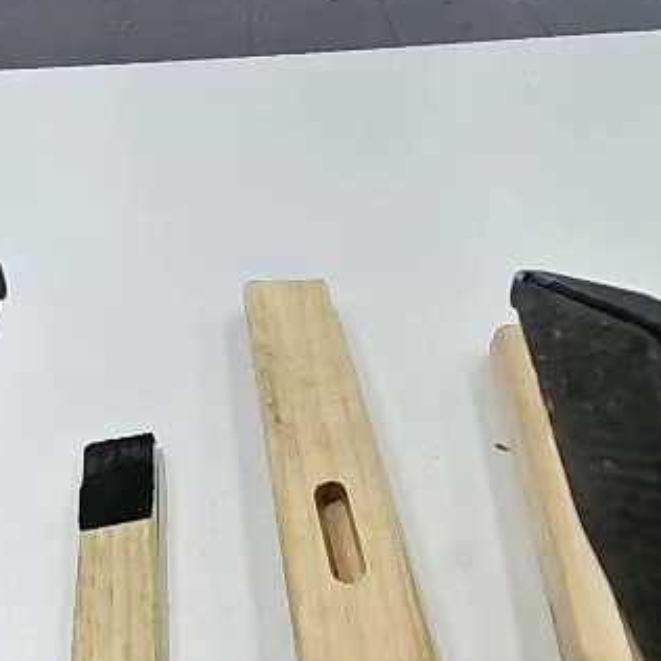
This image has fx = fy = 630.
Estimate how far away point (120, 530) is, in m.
0.207
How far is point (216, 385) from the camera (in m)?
0.257
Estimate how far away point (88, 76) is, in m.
0.460
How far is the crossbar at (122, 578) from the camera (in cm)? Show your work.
True size ≈ 2.8 cm
Edges: (76, 578), (166, 578)
Size in pixels = 166 − 76 = 90 px
Depth = focal length × true size ÷ size in pixels = 630 × 2.8 ÷ 90 = 19.6 cm
